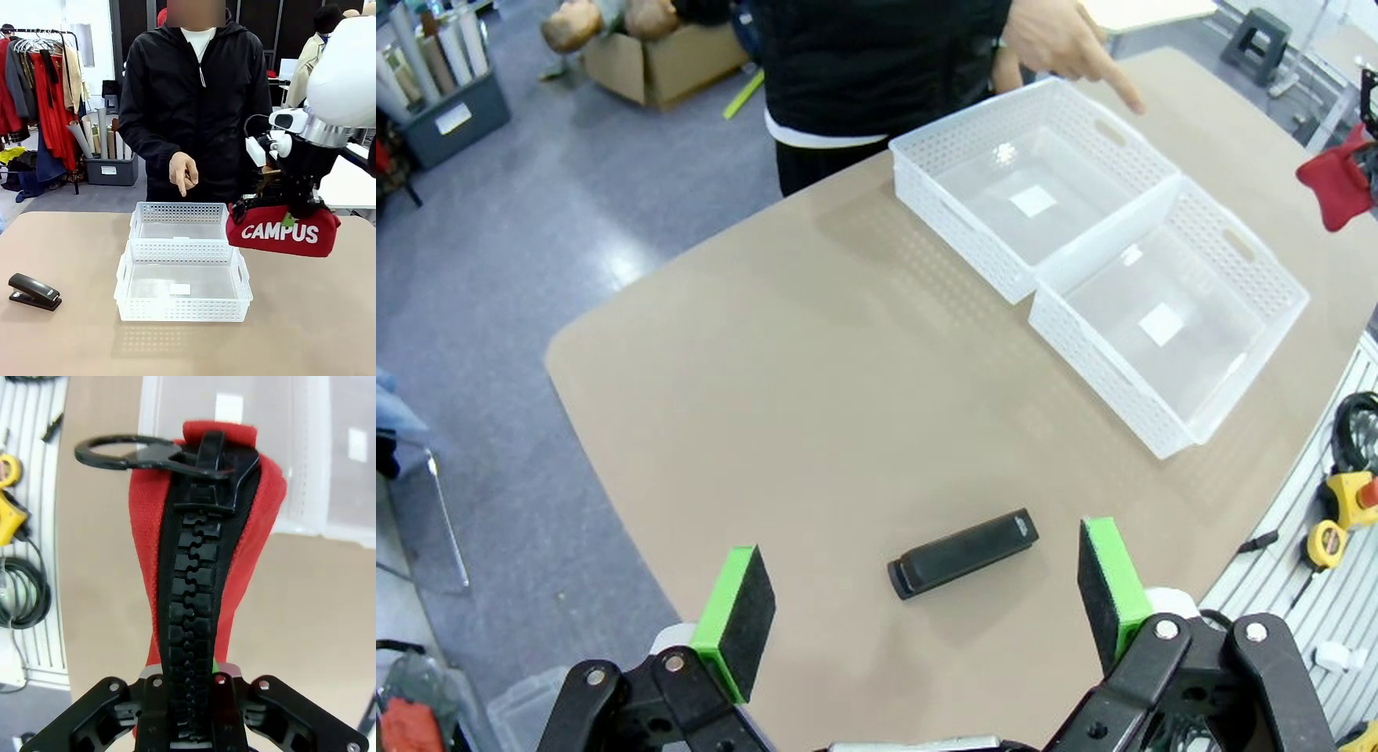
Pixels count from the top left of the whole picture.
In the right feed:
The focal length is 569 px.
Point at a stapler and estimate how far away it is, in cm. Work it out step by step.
Pixel: (963, 552)
Endpoints: (891, 581), (1032, 525)
Span in the image = √((1032 - 891)² + (581 - 525)²) = 152 px
True span ≈ 12.0 cm
Distance from the camera = focal length × true span / span in the image = 569 × 12.0 / 152 = 44.9 cm
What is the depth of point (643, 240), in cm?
176.1
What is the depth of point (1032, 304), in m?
0.571
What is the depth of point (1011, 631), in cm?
42.7
